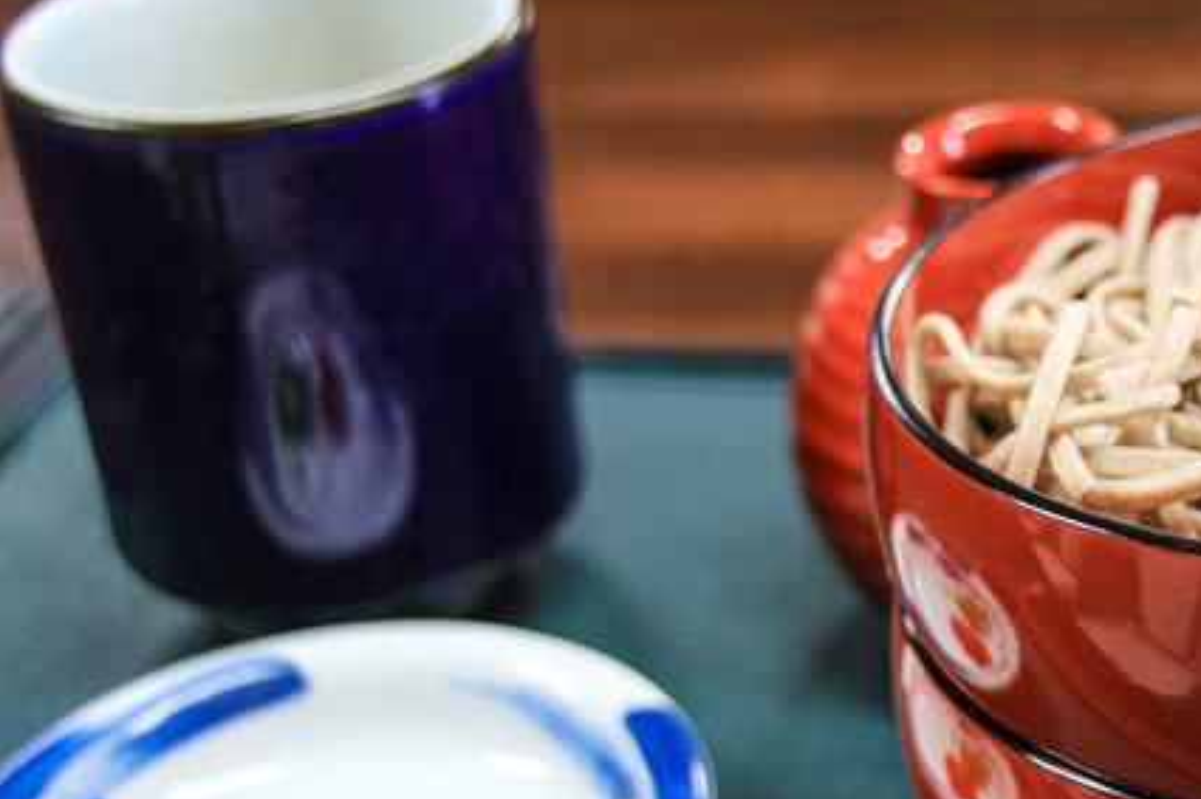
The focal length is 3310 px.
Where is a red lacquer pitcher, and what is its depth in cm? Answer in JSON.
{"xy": [860, 278], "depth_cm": 49.8}
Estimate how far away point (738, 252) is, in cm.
62.2
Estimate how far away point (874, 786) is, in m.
0.48
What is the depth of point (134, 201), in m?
0.47
